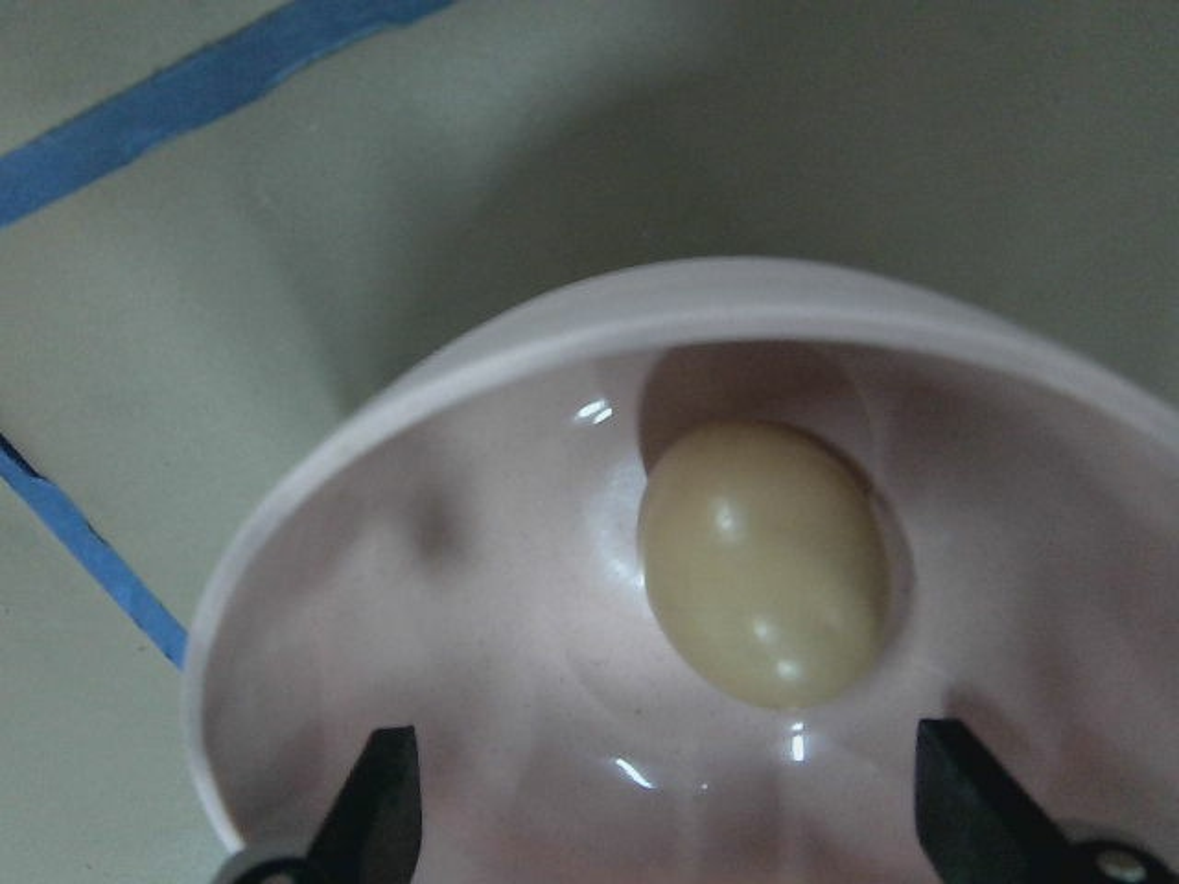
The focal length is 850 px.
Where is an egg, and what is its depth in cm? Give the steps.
Pixel: (759, 533)
Endpoints: (764, 424), (764, 706)
Apparent size = 706 - 424 = 282 px
Actual size ~ 5.1 cm
Depth = focal length * actual size / apparent size = 850 * 5.1 / 282 = 15.4 cm
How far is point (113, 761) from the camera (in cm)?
22.8
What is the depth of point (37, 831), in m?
0.246
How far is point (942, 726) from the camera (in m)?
0.141
